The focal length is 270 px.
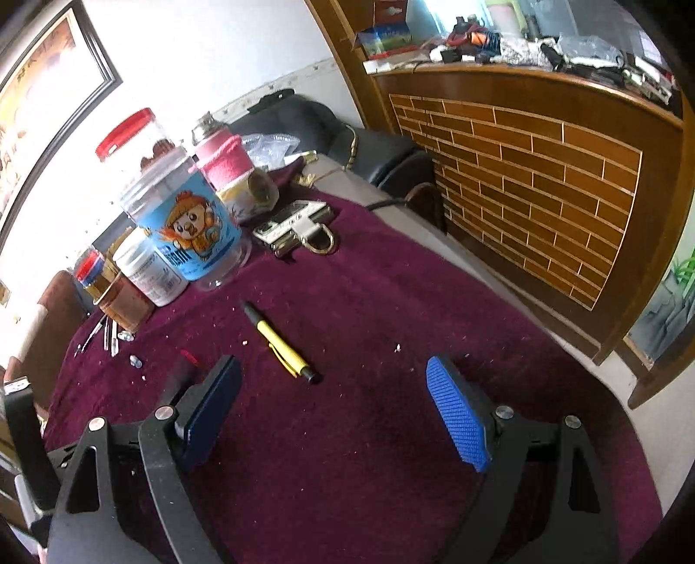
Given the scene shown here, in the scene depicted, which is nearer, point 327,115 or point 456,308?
point 456,308

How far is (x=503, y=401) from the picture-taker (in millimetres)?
115

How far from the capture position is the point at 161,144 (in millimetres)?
216

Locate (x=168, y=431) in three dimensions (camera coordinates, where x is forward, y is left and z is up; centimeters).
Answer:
(6.1, 5.0, -4.4)

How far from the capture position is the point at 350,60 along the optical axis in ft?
3.311

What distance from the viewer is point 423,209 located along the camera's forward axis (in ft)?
3.327

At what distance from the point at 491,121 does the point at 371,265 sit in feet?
2.131

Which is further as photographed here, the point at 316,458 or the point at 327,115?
the point at 327,115

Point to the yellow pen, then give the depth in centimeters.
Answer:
(282, 345), 20.3 centimeters

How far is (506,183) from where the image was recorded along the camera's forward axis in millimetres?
622

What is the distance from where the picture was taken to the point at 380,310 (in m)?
0.192

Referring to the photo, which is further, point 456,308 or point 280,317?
point 280,317

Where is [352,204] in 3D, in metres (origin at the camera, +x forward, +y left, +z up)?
(0.278, -0.020, 0.087)

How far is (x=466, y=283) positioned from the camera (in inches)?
6.62

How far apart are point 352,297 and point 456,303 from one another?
8.2 cm

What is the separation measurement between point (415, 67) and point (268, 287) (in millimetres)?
864

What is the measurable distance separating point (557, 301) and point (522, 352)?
801 mm

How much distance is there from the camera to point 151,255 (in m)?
0.301
